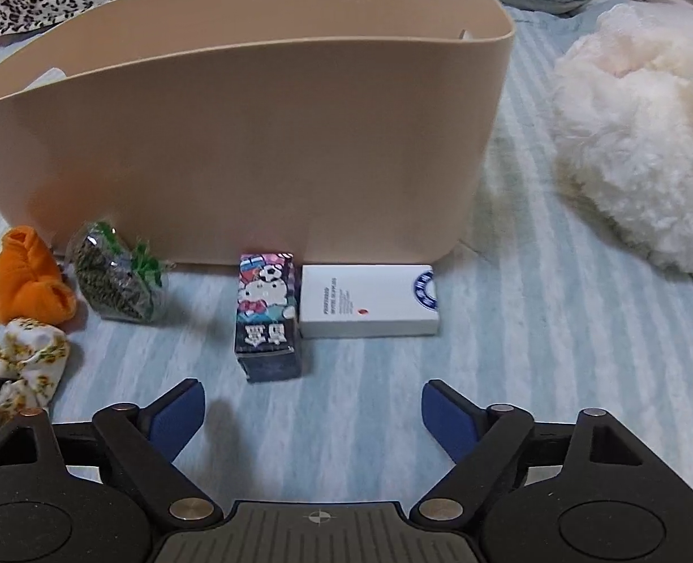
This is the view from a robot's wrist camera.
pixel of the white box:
(367, 301)
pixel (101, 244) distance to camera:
15 centimeters
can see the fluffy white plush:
yes
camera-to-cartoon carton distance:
16 centimeters
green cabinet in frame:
no
